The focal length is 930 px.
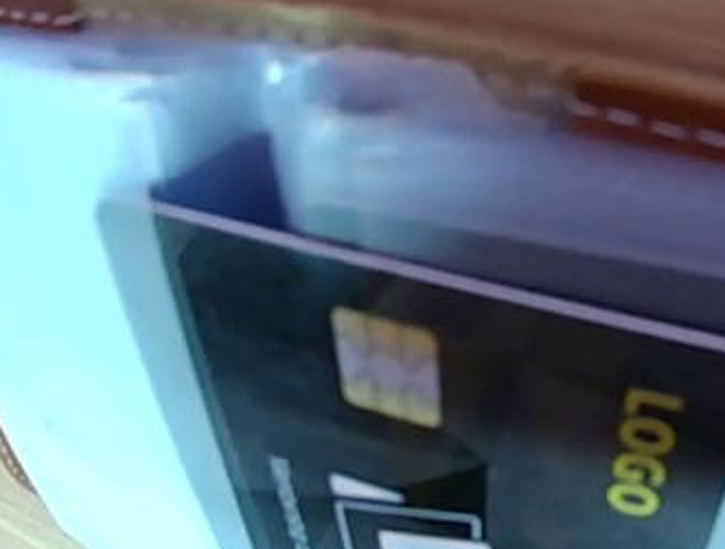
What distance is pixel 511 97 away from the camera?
0.060m

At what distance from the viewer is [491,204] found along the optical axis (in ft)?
0.204

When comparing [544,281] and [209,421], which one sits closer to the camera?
[544,281]

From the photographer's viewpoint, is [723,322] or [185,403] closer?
[723,322]

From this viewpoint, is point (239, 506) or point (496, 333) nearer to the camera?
point (496, 333)

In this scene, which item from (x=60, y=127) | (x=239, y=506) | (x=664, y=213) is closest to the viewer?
(x=664, y=213)

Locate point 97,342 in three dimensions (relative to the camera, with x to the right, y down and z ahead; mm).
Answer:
(-29, 8, 98)

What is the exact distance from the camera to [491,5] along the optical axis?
6.1 centimetres

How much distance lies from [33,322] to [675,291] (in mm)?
75

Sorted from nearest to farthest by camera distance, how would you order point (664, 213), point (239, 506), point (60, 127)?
point (664, 213) < point (60, 127) < point (239, 506)

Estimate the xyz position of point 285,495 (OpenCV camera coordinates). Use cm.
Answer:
(-0.9, 2.3, 9.6)

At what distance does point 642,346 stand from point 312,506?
0.045m

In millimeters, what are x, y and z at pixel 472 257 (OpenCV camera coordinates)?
(8, -1, 66)

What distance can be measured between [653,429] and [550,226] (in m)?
0.019

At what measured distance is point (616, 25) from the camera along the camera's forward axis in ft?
0.189

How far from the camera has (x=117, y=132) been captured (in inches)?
2.97

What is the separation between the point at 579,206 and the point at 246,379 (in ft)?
0.130

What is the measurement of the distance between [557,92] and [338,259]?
0.84 inches

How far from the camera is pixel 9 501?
189mm

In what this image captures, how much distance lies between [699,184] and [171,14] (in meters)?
0.042

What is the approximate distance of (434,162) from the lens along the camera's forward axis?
6.3 centimetres

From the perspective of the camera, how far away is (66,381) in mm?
109

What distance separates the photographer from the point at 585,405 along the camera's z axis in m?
0.068
